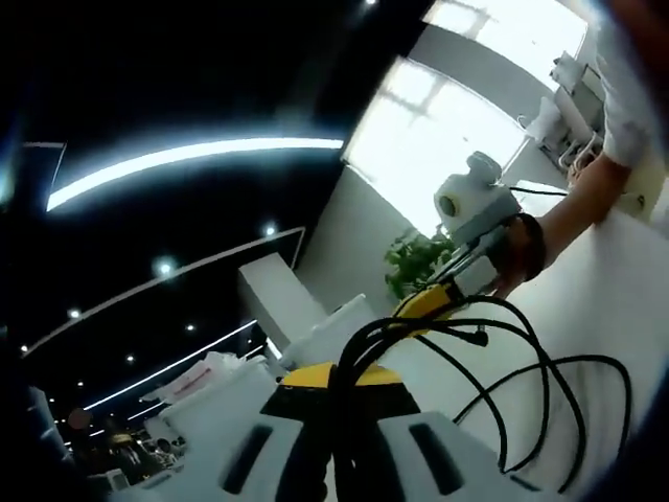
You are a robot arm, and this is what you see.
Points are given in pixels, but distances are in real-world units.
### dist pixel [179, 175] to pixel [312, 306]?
2.45 m

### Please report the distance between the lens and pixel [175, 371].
3.51 m

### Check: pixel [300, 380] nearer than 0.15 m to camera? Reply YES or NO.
YES

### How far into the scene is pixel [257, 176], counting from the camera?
2.42 m

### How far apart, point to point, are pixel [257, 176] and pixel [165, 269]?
1.62 m

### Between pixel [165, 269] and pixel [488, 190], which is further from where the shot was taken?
pixel [165, 269]

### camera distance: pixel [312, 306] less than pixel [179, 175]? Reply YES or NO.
NO

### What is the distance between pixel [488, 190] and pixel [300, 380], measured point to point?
0.20 m

